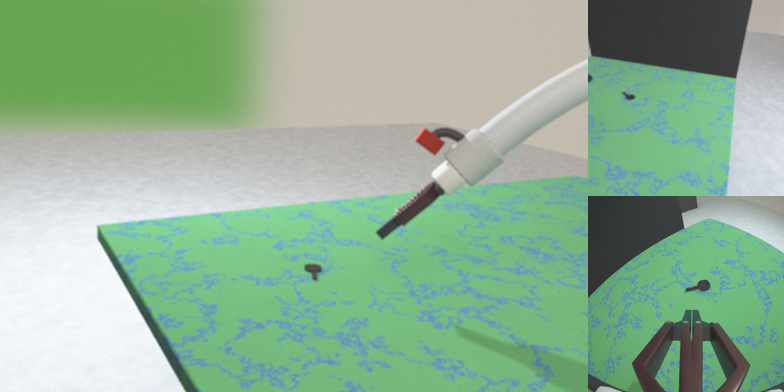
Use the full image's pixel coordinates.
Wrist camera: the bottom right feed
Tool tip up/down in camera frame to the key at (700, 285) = up
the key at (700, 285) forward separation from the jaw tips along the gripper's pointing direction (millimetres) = 117
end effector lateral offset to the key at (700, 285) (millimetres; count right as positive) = +19
